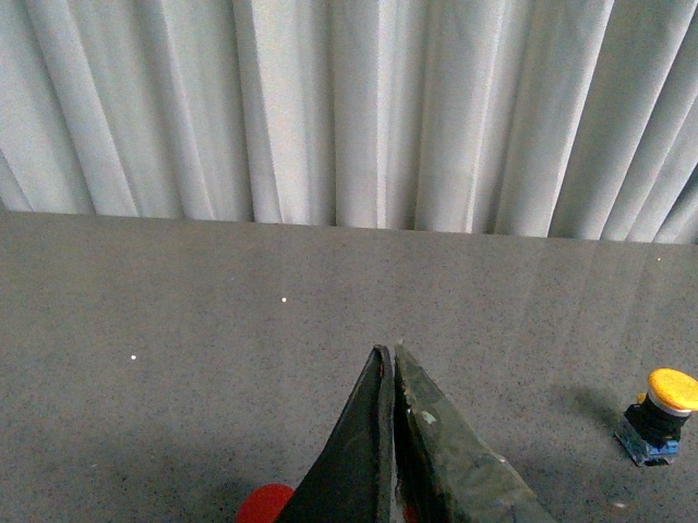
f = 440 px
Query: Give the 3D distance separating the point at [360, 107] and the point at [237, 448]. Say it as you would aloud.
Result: Four hundred forty-nine millimetres.
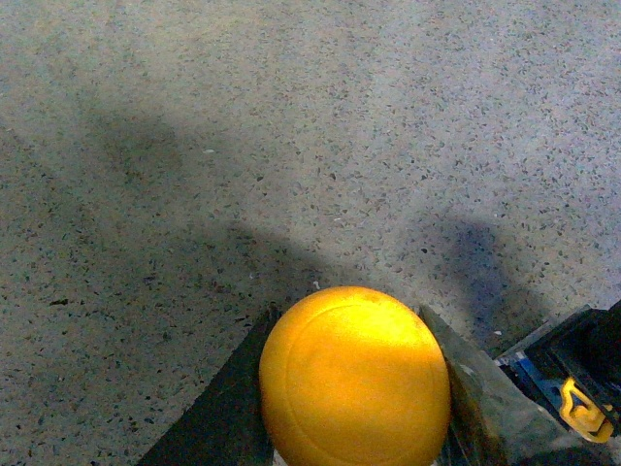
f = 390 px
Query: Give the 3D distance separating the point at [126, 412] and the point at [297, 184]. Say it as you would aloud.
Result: One hundred twelve millimetres.
